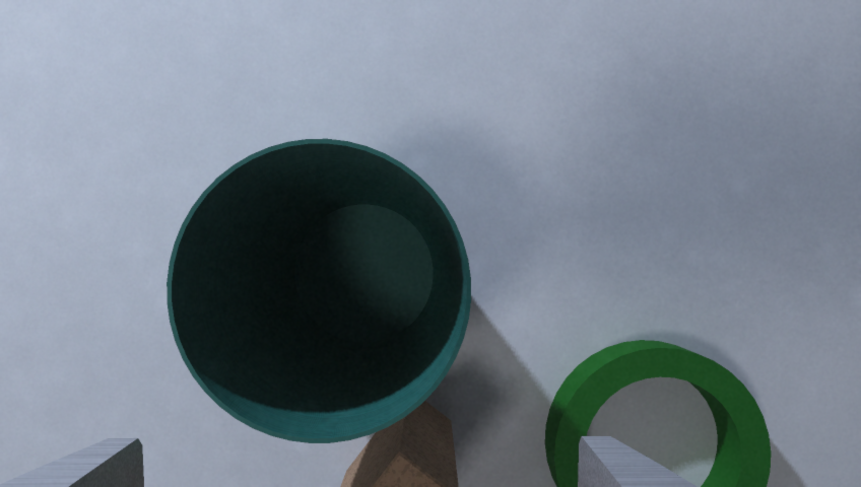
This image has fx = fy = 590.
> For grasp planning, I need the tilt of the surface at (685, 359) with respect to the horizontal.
about 0 degrees
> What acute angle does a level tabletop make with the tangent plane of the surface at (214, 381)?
about 90 degrees
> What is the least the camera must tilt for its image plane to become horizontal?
about 0 degrees
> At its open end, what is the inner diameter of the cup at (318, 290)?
about 91 millimetres
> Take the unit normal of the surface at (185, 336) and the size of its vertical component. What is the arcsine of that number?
about 1 degree
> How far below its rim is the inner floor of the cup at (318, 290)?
about 120 millimetres
